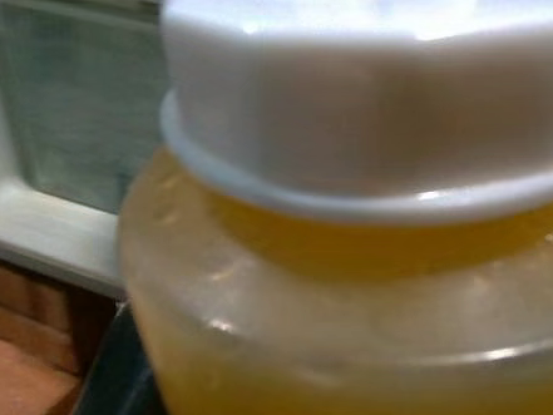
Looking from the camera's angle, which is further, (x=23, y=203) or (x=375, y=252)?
(x=23, y=203)

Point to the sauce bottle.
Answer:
(413, 288)

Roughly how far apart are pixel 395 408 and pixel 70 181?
56.2 centimetres

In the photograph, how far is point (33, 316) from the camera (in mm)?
574

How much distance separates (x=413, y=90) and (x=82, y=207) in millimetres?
513

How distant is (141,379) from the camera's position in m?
0.063

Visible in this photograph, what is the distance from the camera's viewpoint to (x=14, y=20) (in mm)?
478

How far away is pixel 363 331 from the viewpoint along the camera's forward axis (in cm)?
6.3

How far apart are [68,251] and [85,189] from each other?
0.080m

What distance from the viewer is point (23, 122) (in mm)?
534

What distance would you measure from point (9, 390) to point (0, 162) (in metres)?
0.241

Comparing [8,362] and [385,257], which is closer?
[385,257]

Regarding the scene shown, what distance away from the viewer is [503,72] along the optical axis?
0.373 ft

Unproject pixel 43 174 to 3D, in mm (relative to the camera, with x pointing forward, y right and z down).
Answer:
(572, -254, -37)

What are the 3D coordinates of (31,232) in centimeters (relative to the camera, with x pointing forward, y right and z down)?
(52.8, -24.3, 2.4)

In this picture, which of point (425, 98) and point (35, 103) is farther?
point (35, 103)

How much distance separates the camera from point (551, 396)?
58 mm

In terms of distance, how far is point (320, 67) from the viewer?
4.40 inches
